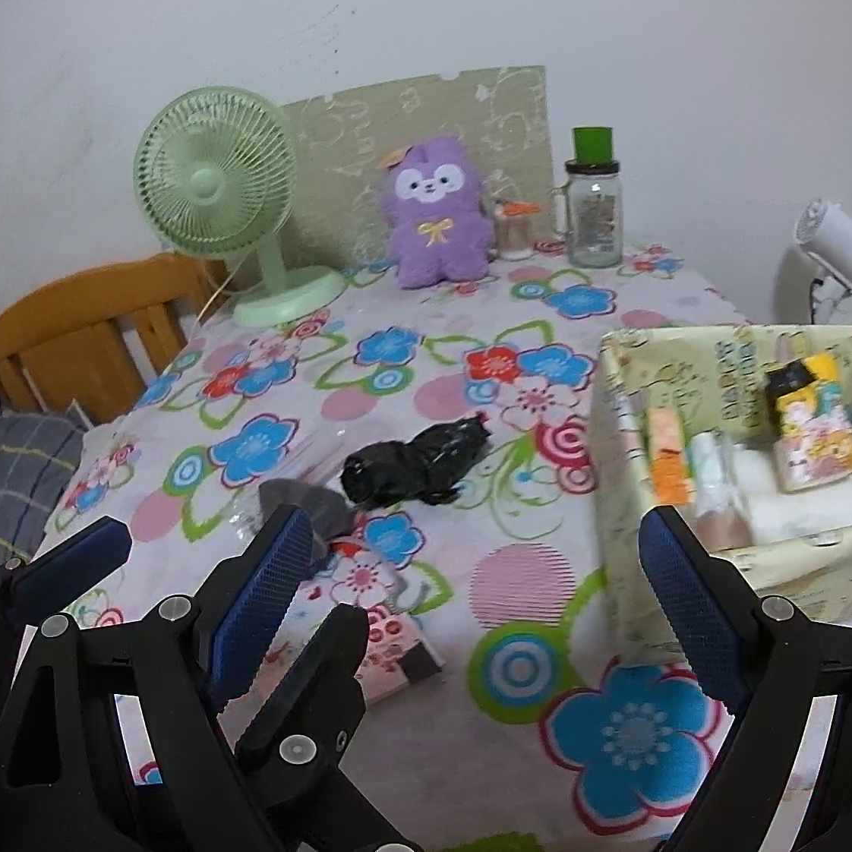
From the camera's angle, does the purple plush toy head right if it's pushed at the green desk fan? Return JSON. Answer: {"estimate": "no"}
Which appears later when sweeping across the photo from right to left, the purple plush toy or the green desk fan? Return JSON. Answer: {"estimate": "the green desk fan"}
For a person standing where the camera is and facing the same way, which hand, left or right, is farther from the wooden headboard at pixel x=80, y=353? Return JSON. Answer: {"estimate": "right"}
